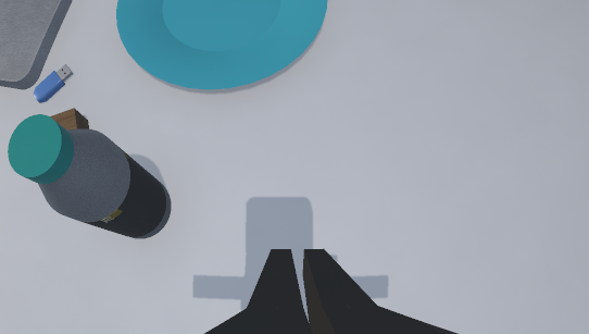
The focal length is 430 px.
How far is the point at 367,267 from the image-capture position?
313 mm

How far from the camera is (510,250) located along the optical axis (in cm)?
31.8

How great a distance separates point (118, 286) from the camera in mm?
303

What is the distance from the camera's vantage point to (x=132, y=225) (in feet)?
0.858

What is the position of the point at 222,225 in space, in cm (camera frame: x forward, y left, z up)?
(31.8, 5.5, -4.5)

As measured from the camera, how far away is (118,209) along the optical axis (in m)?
0.226

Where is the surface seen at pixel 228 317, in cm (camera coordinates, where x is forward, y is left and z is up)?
(30.1, 4.8, -11.2)

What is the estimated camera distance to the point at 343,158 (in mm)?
335

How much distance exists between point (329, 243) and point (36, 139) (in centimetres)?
21.9

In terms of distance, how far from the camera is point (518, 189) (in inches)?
13.06

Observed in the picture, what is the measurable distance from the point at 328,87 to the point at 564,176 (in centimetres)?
23.2

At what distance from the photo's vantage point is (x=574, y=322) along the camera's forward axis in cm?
30.2
